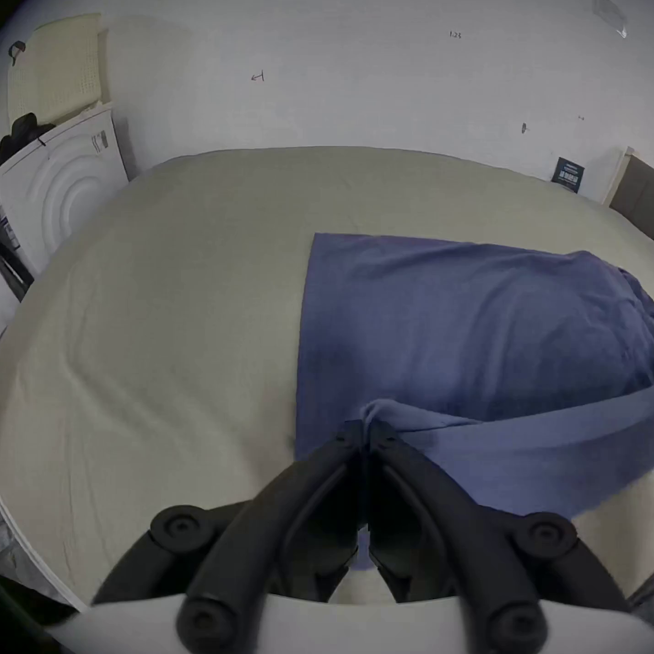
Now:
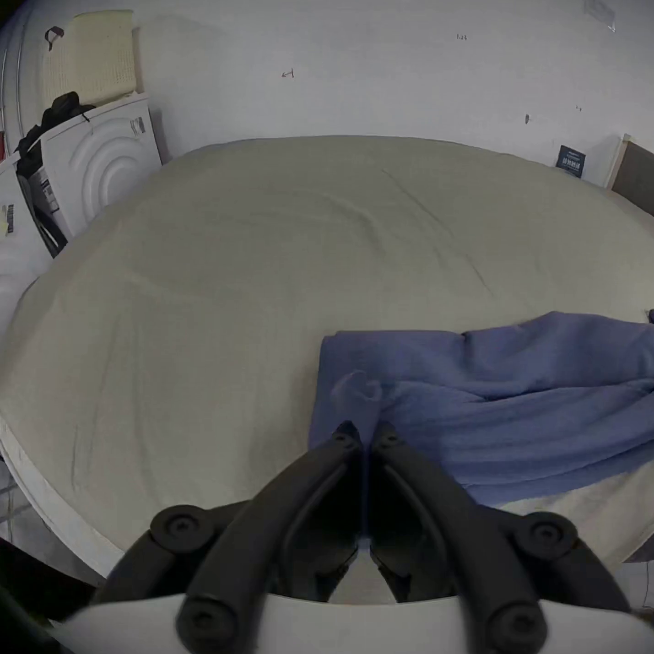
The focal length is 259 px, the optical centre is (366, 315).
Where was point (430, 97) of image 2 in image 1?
[417, 103]
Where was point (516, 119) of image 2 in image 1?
[511, 129]
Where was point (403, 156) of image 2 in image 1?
[380, 182]
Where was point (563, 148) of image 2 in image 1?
[560, 161]
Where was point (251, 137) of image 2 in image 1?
[220, 149]
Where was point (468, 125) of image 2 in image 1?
[459, 135]
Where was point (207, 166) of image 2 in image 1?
[164, 194]
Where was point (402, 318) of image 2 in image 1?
hidden
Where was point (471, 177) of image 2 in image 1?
[457, 215]
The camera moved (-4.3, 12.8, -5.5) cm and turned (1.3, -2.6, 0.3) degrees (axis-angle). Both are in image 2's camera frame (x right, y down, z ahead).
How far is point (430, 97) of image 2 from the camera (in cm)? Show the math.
Match in image 1: (417, 103)
Lens distortion: too large to triangulate
Estimated depth ≈ 74.8 cm
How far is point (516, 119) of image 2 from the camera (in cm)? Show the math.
Match in image 1: (511, 129)
Lens distortion: too large to triangulate
Estimated depth ≈ 76.7 cm
